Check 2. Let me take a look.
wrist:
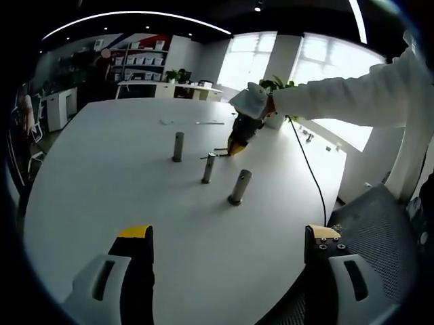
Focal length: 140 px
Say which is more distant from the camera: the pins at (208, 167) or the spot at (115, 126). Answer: the spot at (115, 126)
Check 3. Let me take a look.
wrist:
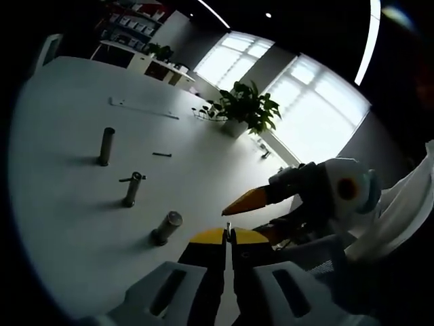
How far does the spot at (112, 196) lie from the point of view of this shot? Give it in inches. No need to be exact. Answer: 6 in
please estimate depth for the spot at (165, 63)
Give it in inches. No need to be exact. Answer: 90 in
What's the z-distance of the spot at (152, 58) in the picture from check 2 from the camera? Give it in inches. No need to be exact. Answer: 130 in
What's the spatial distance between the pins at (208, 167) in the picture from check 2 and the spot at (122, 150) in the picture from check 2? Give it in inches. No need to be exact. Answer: 9 in
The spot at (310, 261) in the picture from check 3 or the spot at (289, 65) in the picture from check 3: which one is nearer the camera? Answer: the spot at (310, 261) in the picture from check 3
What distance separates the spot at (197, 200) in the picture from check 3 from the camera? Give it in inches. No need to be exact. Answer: 12 in
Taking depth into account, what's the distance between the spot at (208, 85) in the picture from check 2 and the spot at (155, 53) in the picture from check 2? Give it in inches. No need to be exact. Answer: 99 in
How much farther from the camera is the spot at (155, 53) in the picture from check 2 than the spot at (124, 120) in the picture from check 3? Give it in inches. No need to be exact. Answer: 119 in
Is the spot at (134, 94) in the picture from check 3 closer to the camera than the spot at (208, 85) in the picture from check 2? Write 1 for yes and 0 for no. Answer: 1
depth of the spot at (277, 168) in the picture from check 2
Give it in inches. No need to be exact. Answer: 17 in
